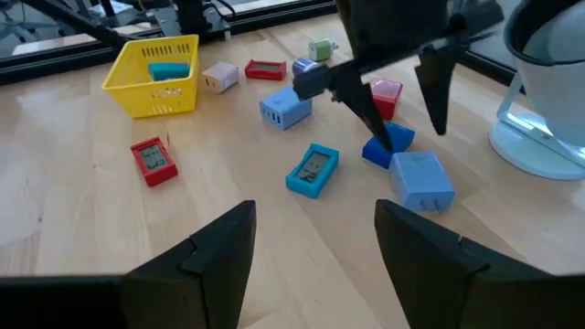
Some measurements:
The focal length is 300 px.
Depth to the surface at (x=264, y=67), please. (Unit: cm)
49.0 cm
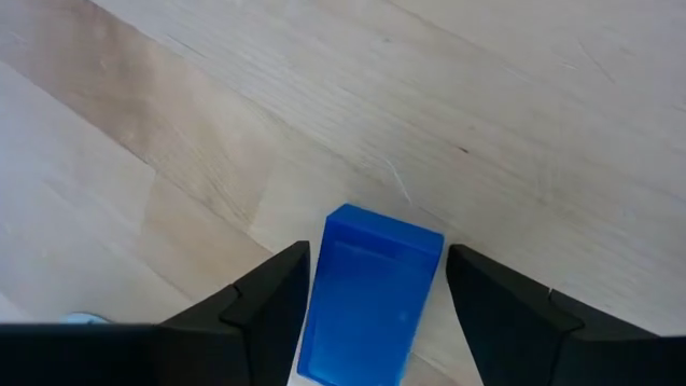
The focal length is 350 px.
Depth to the surface at (x=86, y=94), please. (Unit: cm)
12.4 cm
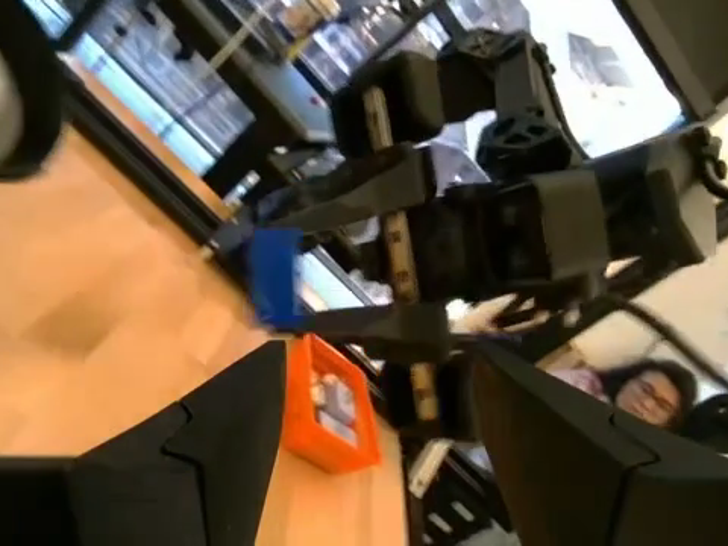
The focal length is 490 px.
Depth to the surface at (x=527, y=489), please. (Unit: cm)
8.3 cm
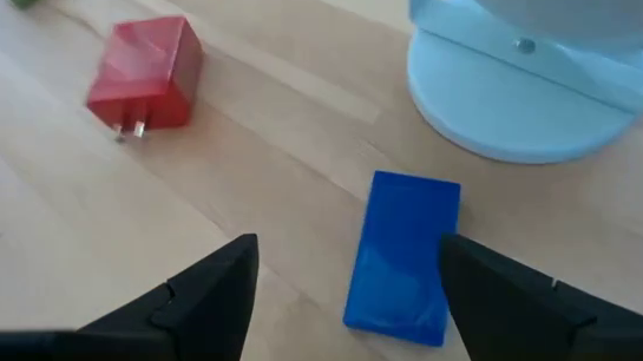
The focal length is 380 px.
Depth to the surface at (x=161, y=138), please. (Unit: cm)
20.6 cm
